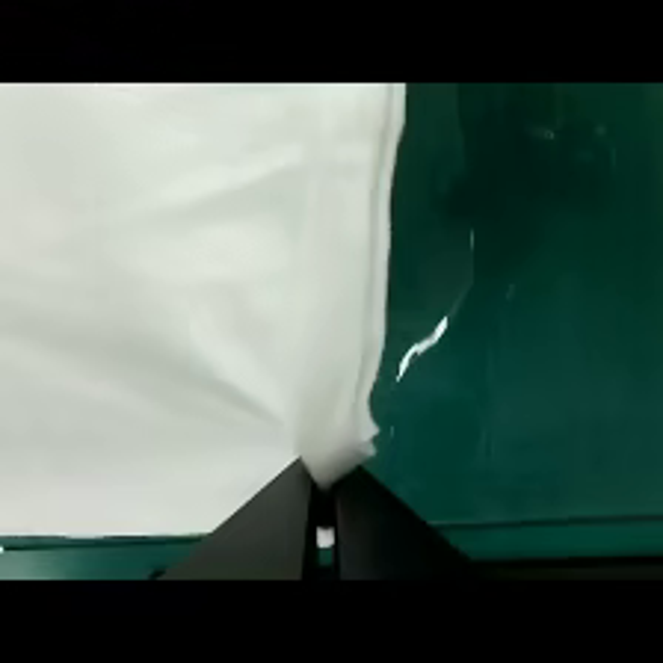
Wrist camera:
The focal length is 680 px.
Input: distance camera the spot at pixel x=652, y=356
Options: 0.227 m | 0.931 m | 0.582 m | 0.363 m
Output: 0.227 m
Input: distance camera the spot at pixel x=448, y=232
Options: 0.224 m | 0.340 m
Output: 0.224 m
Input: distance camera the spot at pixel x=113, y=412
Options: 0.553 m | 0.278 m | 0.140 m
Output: 0.278 m
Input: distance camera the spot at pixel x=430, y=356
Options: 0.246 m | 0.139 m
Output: 0.246 m
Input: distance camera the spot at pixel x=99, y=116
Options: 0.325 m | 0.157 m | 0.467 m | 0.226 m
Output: 0.226 m
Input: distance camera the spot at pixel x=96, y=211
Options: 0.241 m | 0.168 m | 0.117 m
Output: 0.241 m
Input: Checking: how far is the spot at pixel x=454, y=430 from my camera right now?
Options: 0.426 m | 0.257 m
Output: 0.257 m
